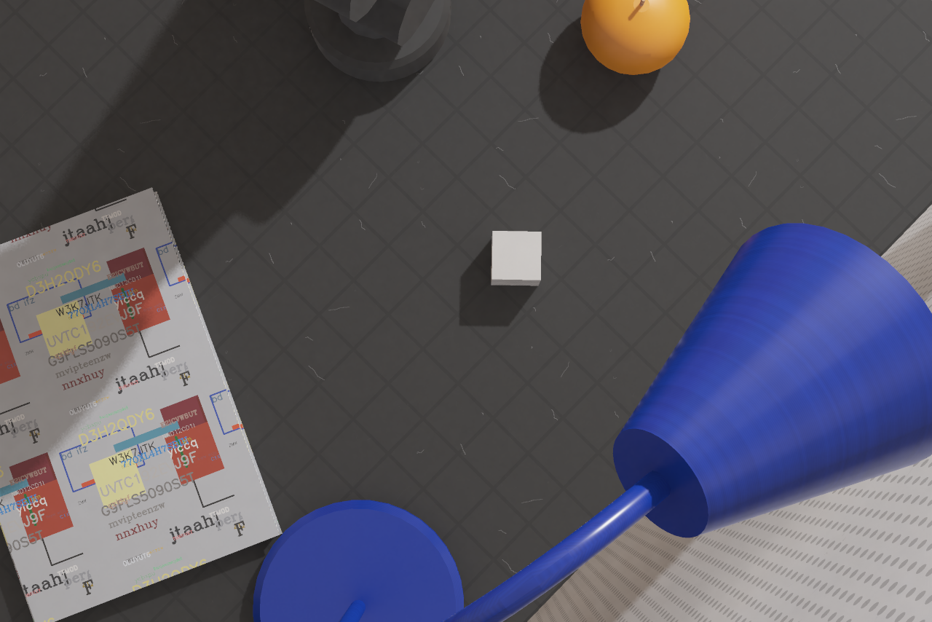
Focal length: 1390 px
Which is further off, the block near [515, 258] or the surface at [852, 320]? Reply in plain English.
From the camera's viewpoint, the farther of the block near [515, 258] and the surface at [852, 320] is the block near [515, 258].
Would the surface at [802, 606] be more than 20 inches from the camera in this shot? Reply YES or NO.
YES.
From where this photo was taken, how far away is the surface at [132, 449] in inches? Reply in plain English.
The surface at [132, 449] lies at roughly 34.1 inches from the camera.
how far away is the surface at [395, 132] from the camera in this shot
(Unit: inches) Reply in plain English.
The surface at [395, 132] is at a depth of 35.4 inches.
How far does the surface at [125, 384] lie from the point of view of this shot in inches? Reply in plain English.
Judging by eye, the surface at [125, 384] is 34.2 inches from the camera.
What is the depth value of the surface at [266, 503] in inches? Reply in plain English.
Relative to the camera, the surface at [266, 503] sits at a depth of 34.0 inches.
Give me the range from the camera to the surface at [188, 491]. (Unit: inches) Reply in plain English.
The surface at [188, 491] lies at roughly 34.0 inches from the camera.
